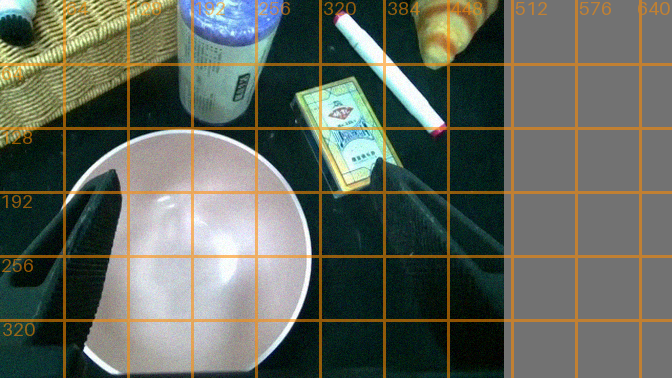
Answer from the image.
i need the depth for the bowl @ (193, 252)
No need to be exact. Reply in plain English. The distance between the lens and the bowl @ (193, 252) is 26 centimeters.
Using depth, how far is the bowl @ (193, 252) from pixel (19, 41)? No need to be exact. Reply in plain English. Pixel (19, 41) lies at a distance from the bowl @ (193, 252) of about 23 centimeters.
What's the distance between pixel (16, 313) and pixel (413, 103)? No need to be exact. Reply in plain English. Straight-line distance, pixel (16, 313) to pixel (413, 103): 35 centimeters.
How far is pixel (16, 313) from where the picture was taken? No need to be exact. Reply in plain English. Pixel (16, 313) sits 6 centimeters from the camera.
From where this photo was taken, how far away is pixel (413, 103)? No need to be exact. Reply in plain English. Pixel (413, 103) sits 33 centimeters from the camera.
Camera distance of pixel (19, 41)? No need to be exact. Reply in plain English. Relative to the camera, pixel (19, 41) sits at a depth of 26 centimeters.
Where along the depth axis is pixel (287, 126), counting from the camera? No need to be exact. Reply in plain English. Relative to the camera, pixel (287, 126) sits at a depth of 31 centimeters.
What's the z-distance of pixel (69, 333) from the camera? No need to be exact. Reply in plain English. The distance between the lens and pixel (69, 333) is 7 centimeters.
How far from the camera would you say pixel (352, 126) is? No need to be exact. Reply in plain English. The camera sees pixel (352, 126) at a depth of 30 centimeters.
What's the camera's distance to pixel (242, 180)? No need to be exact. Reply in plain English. By my estimate, pixel (242, 180) is 24 centimeters from the camera.
